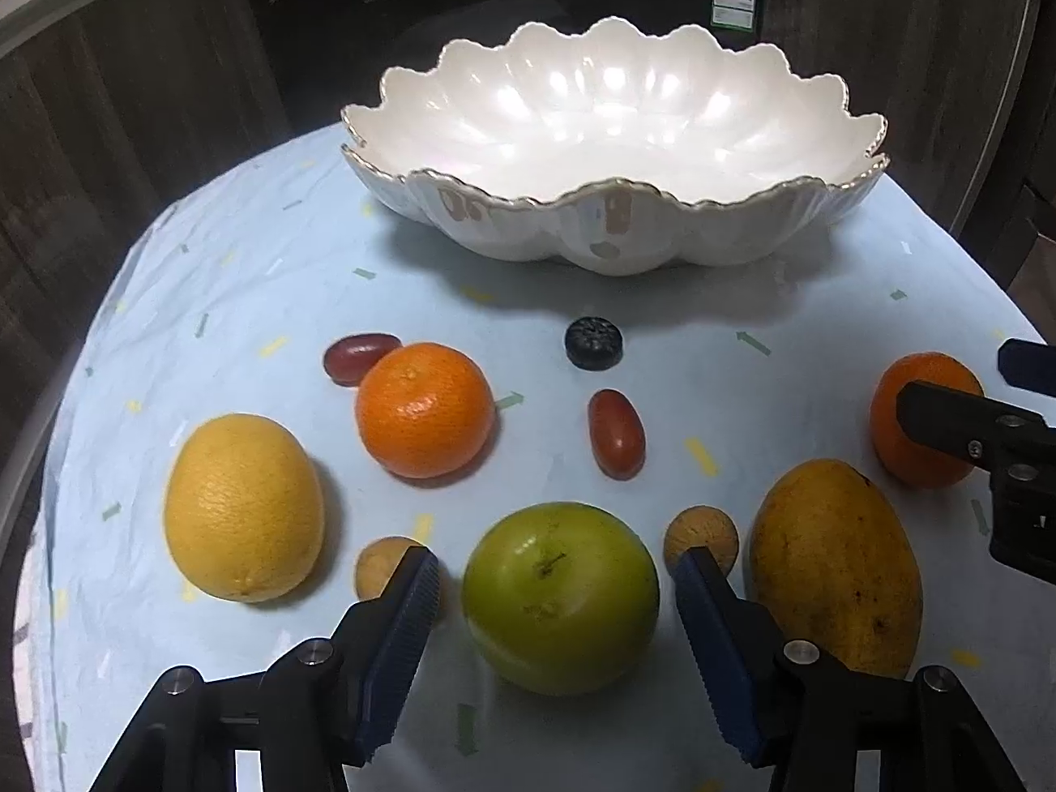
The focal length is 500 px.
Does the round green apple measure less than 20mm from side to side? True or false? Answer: False
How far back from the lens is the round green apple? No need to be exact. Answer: About 98mm from the camera.
